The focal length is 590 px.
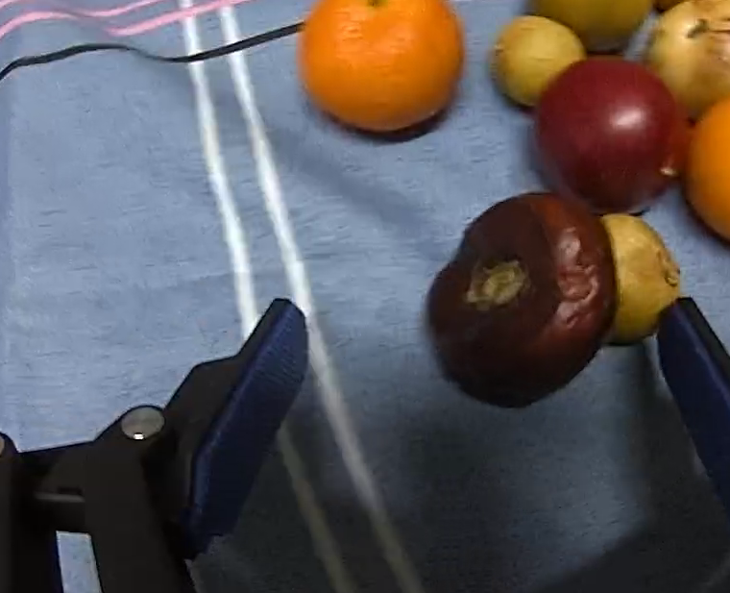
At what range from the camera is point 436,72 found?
137 mm

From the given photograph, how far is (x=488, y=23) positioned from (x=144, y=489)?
0.529ft

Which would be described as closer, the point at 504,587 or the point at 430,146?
the point at 504,587

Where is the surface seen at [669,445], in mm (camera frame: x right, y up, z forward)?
(65, -37, 117)

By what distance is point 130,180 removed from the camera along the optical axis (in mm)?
151

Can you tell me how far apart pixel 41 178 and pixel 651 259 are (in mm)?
161

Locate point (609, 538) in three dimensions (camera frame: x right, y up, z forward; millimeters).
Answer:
(48, -54, 111)

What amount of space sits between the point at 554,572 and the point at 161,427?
8.1 cm

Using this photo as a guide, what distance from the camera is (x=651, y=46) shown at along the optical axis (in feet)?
0.466

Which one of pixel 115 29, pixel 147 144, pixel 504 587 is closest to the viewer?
pixel 504 587

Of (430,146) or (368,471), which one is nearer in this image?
(368,471)

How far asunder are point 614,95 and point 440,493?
95 mm

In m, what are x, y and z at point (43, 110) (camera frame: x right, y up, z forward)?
(-0.101, 0.049, 0.156)

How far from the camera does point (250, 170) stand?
149 mm

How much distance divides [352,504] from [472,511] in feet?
0.080

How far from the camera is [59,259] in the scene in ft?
0.474

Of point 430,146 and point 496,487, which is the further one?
point 430,146

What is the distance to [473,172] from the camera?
14.8cm

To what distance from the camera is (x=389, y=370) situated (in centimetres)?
13.0

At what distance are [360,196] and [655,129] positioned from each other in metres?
0.074

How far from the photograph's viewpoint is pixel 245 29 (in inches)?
6.77

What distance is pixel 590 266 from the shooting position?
0.101 meters

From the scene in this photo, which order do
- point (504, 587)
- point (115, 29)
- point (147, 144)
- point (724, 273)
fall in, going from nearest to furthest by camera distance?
point (504, 587) → point (724, 273) → point (147, 144) → point (115, 29)
